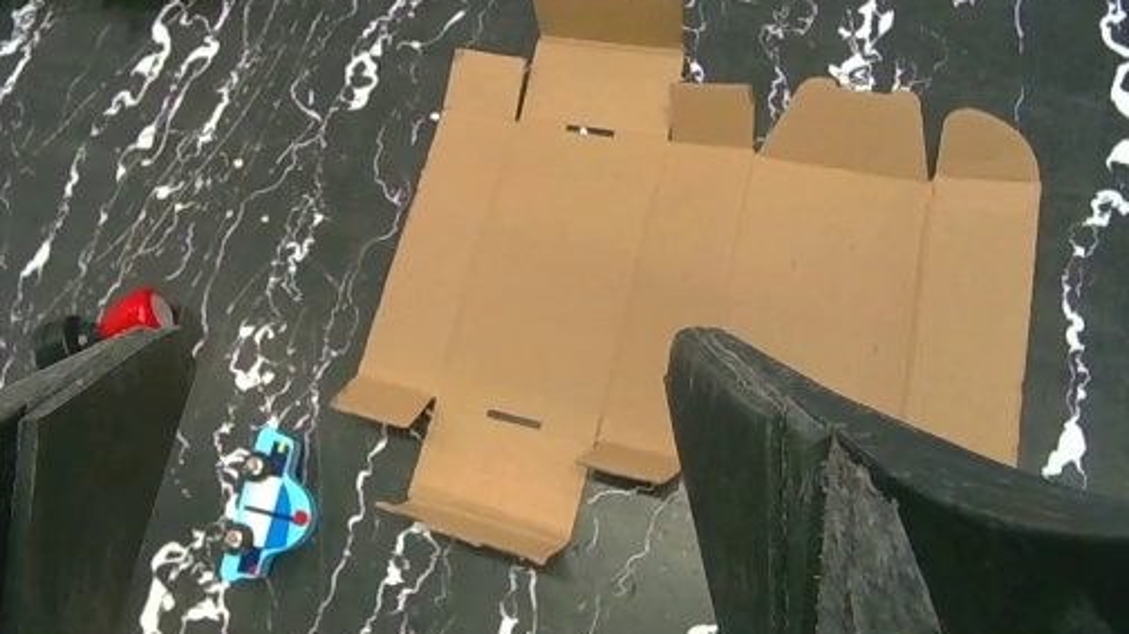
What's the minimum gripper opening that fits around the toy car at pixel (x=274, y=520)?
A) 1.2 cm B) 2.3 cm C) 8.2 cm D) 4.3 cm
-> D
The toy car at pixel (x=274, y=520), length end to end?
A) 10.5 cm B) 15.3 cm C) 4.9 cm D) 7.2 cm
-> D
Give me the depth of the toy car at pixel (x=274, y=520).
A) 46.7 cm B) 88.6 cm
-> A
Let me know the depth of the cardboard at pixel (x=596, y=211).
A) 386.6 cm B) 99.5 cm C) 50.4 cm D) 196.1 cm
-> C
